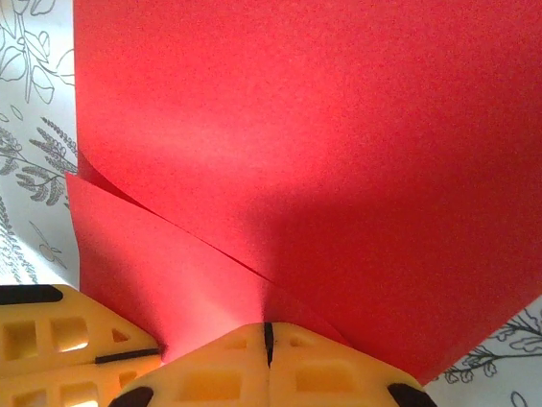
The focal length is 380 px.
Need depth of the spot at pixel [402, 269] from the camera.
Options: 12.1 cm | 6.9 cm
6.9 cm
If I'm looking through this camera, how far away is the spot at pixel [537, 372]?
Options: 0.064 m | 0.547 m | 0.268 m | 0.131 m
0.064 m
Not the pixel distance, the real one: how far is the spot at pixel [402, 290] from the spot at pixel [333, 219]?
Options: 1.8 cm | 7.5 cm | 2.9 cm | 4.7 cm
1.8 cm
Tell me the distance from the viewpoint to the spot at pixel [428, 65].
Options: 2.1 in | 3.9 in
2.1 in
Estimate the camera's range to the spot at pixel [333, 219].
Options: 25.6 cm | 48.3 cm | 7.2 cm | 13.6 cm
7.2 cm
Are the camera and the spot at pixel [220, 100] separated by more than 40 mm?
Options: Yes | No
Yes
